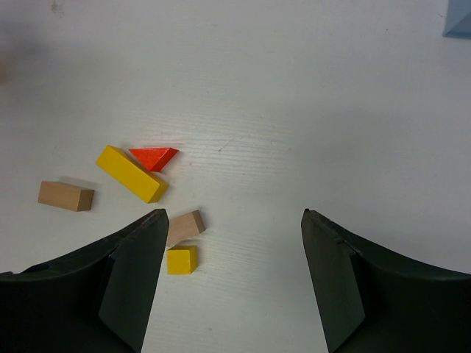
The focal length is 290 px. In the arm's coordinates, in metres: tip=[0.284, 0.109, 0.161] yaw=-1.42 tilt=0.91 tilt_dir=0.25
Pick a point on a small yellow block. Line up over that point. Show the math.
Small yellow block: pixel (182, 257)
Going straight down, the gripper lands at: (254, 202)
Error right in the image: about -0.072 m
Error up in the image: about -0.055 m
Image right, in the arm's axes = (cos(yaw), sin(yaw)) = (cos(-1.42), sin(-1.42)) = (0.150, -0.989)
Image up, in the arm's axes = (-sin(yaw), cos(yaw)) = (0.989, 0.150)
Move = error right * image right + error up * image up = -0.072 * (0.150, -0.989) + (-0.055) * (0.989, 0.150) = (-0.065, 0.063) m
New position = tip + move = (0.284, 0.109) + (-0.065, 0.063) = (0.219, 0.172) m
Length of the move = sqrt((-0.065)^2 + 0.063^2) = 0.091 m
Lined up already (within 0.02 m)? 0.091 >= 0.02, so no
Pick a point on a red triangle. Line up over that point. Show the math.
Red triangle: pixel (154, 158)
Going straight down, the gripper lands at: (254, 202)
Error right in the image: about -0.101 m
Error up in the image: about 0.047 m
Image right, in the arm's axes = (cos(yaw), sin(yaw)) = (cos(-1.42), sin(-1.42)) = (0.150, -0.989)
Image up, in the arm's axes = (-sin(yaw), cos(yaw)) = (0.989, 0.150)
Move = error right * image right + error up * image up = -0.101 * (0.150, -0.989) + 0.047 * (0.989, 0.150) = (0.031, 0.107) m
New position = tip + move = (0.284, 0.109) + (0.031, 0.107) = (0.315, 0.216) m
Length of the move = sqrt(0.031^2 + 0.107^2) = 0.111 m
Lined up already (within 0.02 m)? 0.111 >= 0.02, so no
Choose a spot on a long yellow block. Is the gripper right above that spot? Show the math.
Long yellow block: pixel (113, 161)
Going straight down, the gripper lands at: (254, 202)
Error right in the image: about -0.148 m
Error up in the image: about 0.045 m
Image right, in the arm's axes = (cos(yaw), sin(yaw)) = (cos(-1.42), sin(-1.42)) = (0.150, -0.989)
Image up, in the arm's axes = (-sin(yaw), cos(yaw)) = (0.989, 0.150)
Move = error right * image right + error up * image up = -0.148 * (0.150, -0.989) + 0.045 * (0.989, 0.150) = (0.022, 0.153) m
New position = tip + move = (0.284, 0.109) + (0.022, 0.153) = (0.306, 0.262) m
Length of the move = sqrt(0.022^2 + 0.153^2) = 0.155 m
Lined up (within 0.02 m)? 0.155 >= 0.02, so no
